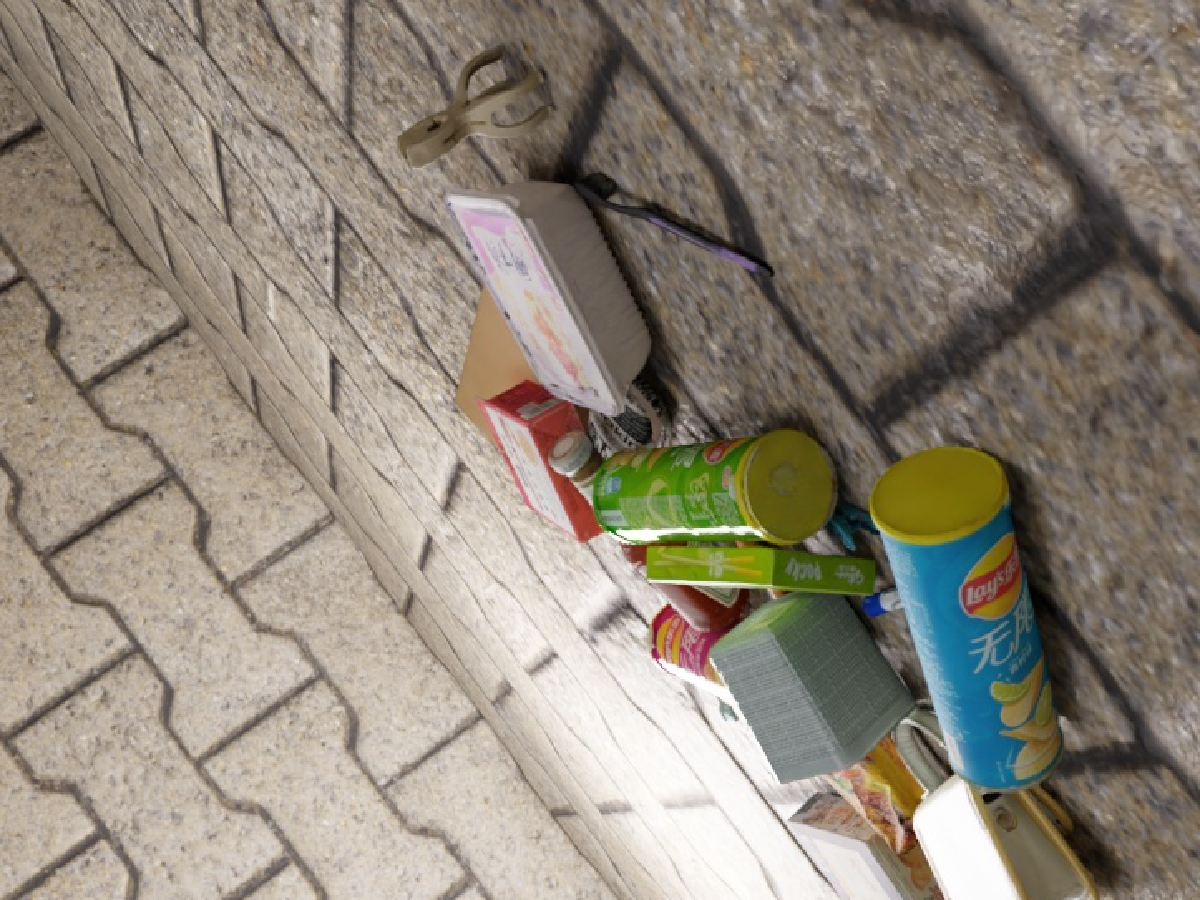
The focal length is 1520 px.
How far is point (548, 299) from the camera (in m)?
1.046
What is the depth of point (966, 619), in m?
0.809
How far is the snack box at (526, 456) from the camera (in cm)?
124.0
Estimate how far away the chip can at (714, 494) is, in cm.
103.2
